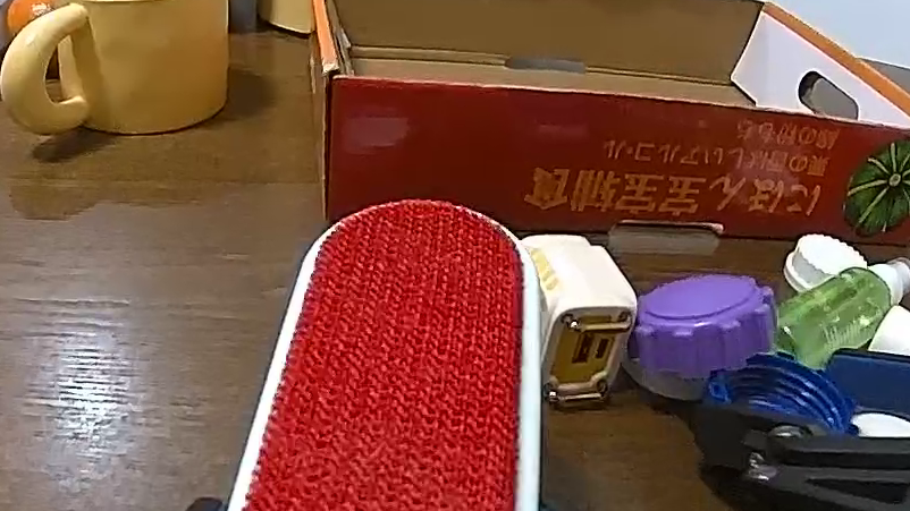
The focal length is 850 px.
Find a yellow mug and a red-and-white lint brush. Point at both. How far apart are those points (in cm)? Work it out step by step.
Yellow mug: at (137, 50), depth ≈ 40.6 cm
Red-and-white lint brush: at (387, 446), depth ≈ 14.5 cm
Gap across the image ≈ 19.9 cm
Depth gap = 40.6 - 14.5 = 26.1 cm
Distance = sqrt(gap across the image^2 + depth gap^2) = sqrt(19.9^2 + 26.1^2) = 32.8 cm
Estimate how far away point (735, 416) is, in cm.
22.5
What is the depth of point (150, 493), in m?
0.241
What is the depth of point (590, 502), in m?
0.251
